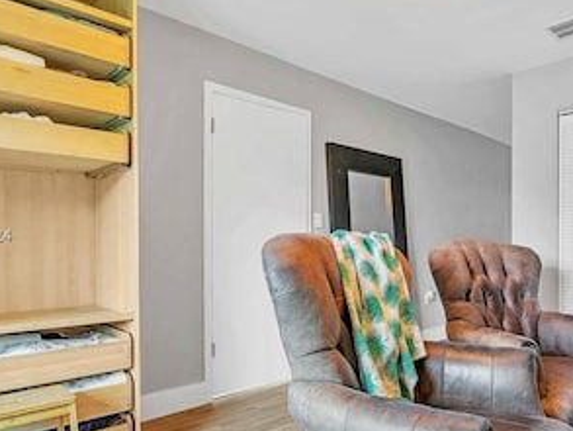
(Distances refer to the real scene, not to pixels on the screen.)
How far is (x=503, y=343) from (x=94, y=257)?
78.3 inches

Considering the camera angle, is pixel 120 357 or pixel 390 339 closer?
pixel 390 339

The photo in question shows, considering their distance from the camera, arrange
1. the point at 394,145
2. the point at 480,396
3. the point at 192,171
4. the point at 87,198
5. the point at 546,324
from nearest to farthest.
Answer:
the point at 480,396 < the point at 546,324 < the point at 87,198 < the point at 192,171 < the point at 394,145

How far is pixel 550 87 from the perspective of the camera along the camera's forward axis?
3.14 meters

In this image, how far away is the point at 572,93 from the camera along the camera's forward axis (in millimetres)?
3008

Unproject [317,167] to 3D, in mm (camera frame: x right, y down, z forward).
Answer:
(276, -357, 3709)

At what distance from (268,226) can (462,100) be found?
2176 millimetres

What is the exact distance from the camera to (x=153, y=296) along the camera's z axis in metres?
2.93

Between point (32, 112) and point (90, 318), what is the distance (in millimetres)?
886

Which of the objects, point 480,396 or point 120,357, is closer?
point 480,396

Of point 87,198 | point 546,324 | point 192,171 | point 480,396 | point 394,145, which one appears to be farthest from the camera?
point 394,145

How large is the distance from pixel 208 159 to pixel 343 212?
1156 millimetres

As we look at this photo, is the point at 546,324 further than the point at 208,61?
No

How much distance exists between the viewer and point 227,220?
3.25m

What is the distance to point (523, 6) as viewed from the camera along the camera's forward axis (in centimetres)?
246

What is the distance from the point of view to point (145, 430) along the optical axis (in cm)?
270

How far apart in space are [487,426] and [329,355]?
0.51 m

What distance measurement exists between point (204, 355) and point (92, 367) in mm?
1012

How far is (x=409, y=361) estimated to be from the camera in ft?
5.12

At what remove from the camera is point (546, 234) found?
3.09 metres

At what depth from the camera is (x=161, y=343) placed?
2.93 m

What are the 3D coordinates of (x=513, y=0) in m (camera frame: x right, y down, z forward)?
(1.22, -1.15, 2.42)

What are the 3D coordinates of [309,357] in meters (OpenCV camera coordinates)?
(0.08, 0.39, 1.32)
